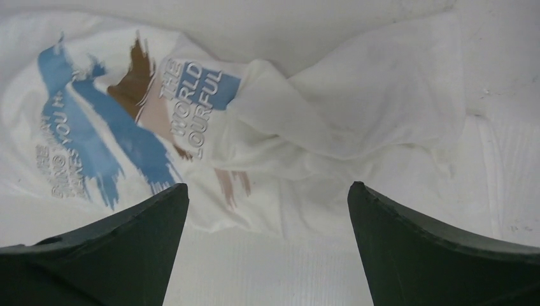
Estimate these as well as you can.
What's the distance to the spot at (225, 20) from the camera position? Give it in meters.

The depth is 0.253 m.

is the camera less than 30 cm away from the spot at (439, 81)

yes

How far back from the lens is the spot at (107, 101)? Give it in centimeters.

28.1 cm.

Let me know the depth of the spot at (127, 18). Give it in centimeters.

Approximately 27.8 cm.

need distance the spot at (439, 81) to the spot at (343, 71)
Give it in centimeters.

roughly 7.5 cm

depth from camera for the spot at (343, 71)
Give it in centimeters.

About 23.5 cm.

